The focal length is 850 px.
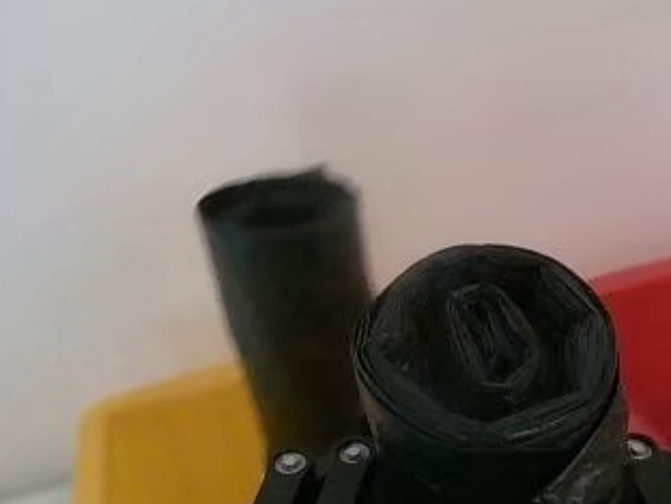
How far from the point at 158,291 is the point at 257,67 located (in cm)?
11.7

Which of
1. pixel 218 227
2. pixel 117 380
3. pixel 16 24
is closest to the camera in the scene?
pixel 218 227

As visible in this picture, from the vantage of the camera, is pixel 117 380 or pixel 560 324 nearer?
pixel 560 324

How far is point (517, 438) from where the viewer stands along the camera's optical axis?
119 millimetres

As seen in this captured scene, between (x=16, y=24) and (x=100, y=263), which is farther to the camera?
(x=100, y=263)

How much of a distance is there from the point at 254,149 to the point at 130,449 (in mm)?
137

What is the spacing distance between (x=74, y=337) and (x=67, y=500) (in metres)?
0.089

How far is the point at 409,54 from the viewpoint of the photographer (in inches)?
14.18

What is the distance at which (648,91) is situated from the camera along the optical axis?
0.397 metres

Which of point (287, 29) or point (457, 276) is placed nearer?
point (457, 276)

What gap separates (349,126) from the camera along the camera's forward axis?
36.7 centimetres

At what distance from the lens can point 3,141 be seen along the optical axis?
35.7cm

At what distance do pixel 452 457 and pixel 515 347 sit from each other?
0.074ft

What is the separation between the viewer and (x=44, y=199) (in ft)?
1.223

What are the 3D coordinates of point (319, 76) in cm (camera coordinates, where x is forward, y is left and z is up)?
(35.6, 0.5, 7.1)

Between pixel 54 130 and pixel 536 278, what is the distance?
0.266 m

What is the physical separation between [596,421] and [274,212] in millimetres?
153

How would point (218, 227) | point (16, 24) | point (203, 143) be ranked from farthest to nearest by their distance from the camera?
point (203, 143) > point (16, 24) > point (218, 227)

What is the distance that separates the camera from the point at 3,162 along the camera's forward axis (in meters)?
0.361

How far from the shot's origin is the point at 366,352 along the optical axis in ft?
0.458

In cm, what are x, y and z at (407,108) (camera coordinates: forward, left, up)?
(36.8, -3.2, 6.1)

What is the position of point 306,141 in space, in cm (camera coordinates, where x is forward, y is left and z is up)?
(36.8, 1.1, 4.6)

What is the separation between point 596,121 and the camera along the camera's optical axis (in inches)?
15.53
